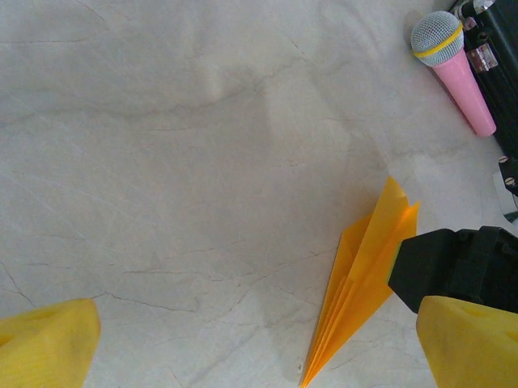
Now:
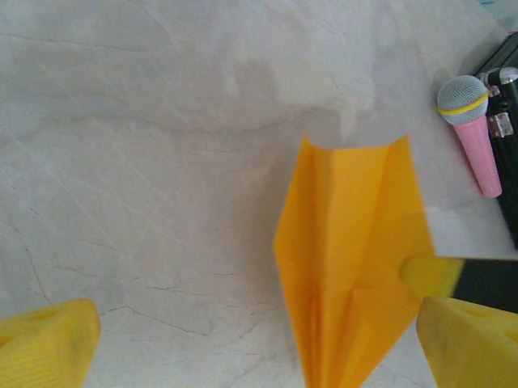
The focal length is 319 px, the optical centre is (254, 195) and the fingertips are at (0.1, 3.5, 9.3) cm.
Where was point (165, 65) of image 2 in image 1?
[107, 52]
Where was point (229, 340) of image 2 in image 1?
[219, 314]
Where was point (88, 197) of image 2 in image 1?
[48, 193]
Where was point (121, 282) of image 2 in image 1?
[96, 270]
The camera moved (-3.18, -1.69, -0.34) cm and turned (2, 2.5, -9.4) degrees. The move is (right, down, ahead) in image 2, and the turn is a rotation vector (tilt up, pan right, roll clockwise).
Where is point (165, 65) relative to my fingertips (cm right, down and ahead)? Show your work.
Match in image 1: (107, 52)
Lens distortion: small
Without the rotation = (107, 52) rotated by (-2, -2.5, 9.4) degrees = (117, 39)
Parallax in x = 117 - 165 = -48 px
Pixels from centre = 117 - 254 = -137 px
Depth = (focal length × move right - pixels from centre × move ahead) / parallax = (319 × (-3.18) - (-137) × (-0.34)) / (-48) = (-1014.42 - 46.58) / (-48) = -1061 / (-48) = 22.1 cm
Right of the camera = (x - centre x) × depth / focal length = (165 - 254) × 22.1 / 319 = -6.2 cm
Down from the camera = (y - centre y) × depth / focal length = (65 - 195) × 22.1 / 319 = -9.0 cm
Offset = (right, down, depth) - fingertips = (-6.2, -9.0, 22.1) - (0.1, 3.5, 9.3) = (-6.3, -12.5, 12.8) cm
Is that point where the fingertips would close? no
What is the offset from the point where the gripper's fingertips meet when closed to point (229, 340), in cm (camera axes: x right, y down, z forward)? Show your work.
Match in image 1: (219, 314)
Lens distortion: small
Without the rotation = (219, 314) rotated by (-2, -2.5, 9.4) degrees = (184, 319)
Parallax in x = 184 - 229 = -45 px
Pixels from centre = 184 - 254 = -70 px
Depth = (focal length × move right - pixels from centre × move ahead) / parallax = (319 × (-3.18) - (-70) × (-0.34)) / (-45) = (-1014.42 - 23.8) / (-45) = -1038.22 / (-45) = 23.1 cm
Right of the camera ≈ -1.8 cm
Down from the camera ≈ 10.7 cm
Offset = (right, down, depth) - fingertips = (-1.8, 10.7, 23.1) - (0.1, 3.5, 9.3) = (-1.9, 7.2, 13.8) cm
Is that point where the fingertips would close? no
